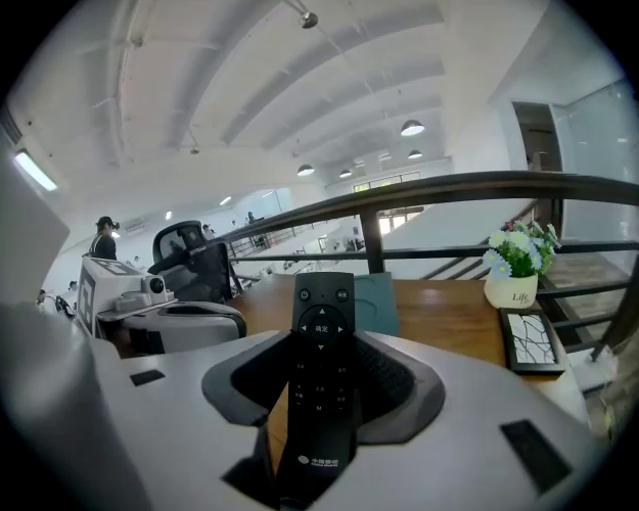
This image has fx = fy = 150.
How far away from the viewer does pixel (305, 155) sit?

503.0 cm

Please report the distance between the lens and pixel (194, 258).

68.6 cm

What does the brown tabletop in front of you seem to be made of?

Wood, or a wood-look material

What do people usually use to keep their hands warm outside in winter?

Gloves or mittens

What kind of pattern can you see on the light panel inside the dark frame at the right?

It has dark, branching lines running across a pale background.

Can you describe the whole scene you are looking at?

I'm looking through a wide-angle lens at a bright indoor space with a white ceiling and hanging lamps, seen from beside a dark railing. A black remote control stands in front of me between dark gripper parts, with a wooden surface behind it. There is a pot of flowers on the right, and an office chair and a person in a dark cap on the left.

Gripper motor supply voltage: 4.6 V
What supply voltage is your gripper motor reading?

4.6 V

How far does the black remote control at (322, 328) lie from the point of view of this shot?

9.8 cm

